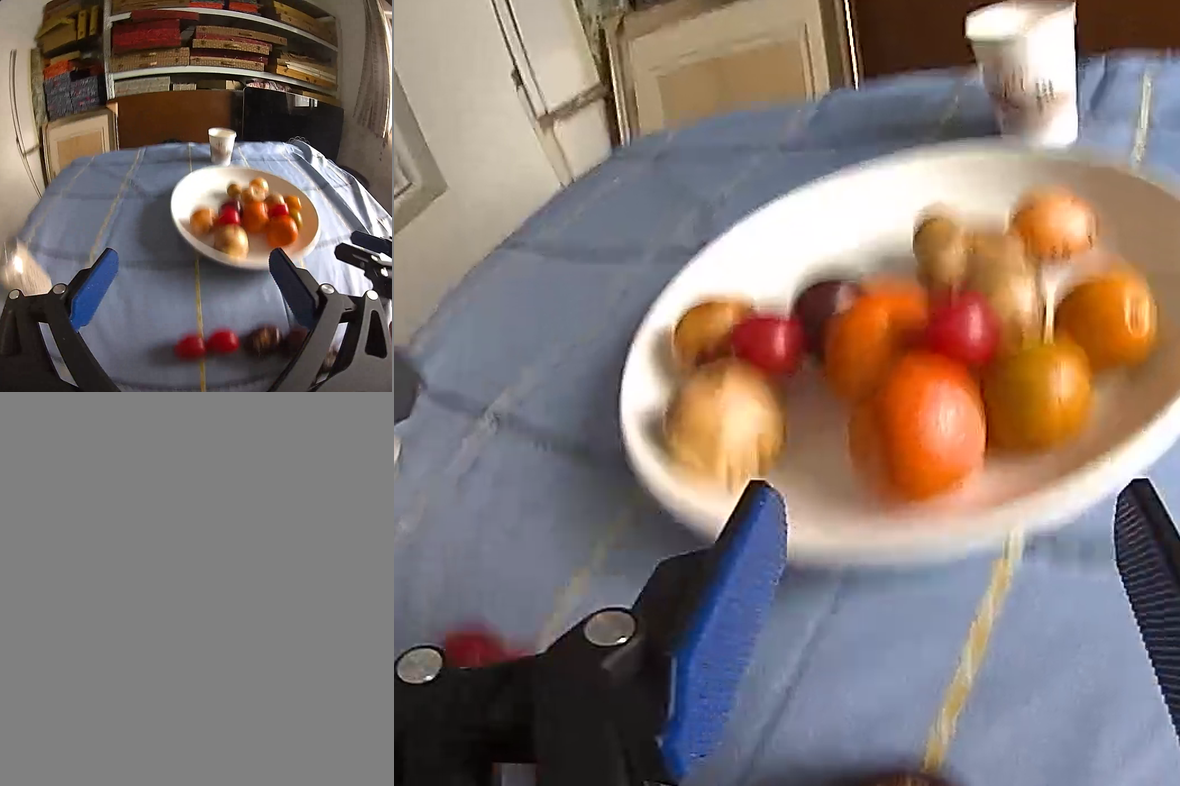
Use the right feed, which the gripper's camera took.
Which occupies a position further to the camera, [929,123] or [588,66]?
[588,66]

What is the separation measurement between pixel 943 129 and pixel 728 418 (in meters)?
0.34

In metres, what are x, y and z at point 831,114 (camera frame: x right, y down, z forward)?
(0.032, -0.239, 0.566)

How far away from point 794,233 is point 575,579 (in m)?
0.21

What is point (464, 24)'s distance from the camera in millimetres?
1245

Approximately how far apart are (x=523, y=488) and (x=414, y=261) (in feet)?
3.92

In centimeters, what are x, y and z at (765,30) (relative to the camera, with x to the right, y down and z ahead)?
(-7.2, -71.9, 126.4)

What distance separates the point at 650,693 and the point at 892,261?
0.29 metres

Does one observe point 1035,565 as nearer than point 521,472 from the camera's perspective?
Yes

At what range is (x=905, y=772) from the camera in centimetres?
15.3

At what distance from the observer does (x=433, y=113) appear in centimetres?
125.1

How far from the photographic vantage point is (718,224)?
0.47m

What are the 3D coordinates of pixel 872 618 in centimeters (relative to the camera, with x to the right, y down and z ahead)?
(2.4, 7.1, 20.9)

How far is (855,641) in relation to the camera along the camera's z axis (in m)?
0.20

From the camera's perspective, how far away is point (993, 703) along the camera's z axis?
0.565 ft

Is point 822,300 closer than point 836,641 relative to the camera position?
No

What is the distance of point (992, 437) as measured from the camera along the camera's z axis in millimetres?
216

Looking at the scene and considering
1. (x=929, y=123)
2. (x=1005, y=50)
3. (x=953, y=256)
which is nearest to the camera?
(x=953, y=256)

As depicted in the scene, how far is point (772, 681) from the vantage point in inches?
8.06

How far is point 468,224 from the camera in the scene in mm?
1371

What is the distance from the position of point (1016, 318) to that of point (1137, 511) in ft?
0.45

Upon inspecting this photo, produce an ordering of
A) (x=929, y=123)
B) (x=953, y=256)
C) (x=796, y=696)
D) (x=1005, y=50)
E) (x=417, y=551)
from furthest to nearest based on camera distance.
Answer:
1. (x=929, y=123)
2. (x=1005, y=50)
3. (x=417, y=551)
4. (x=953, y=256)
5. (x=796, y=696)

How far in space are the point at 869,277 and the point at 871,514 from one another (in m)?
0.15
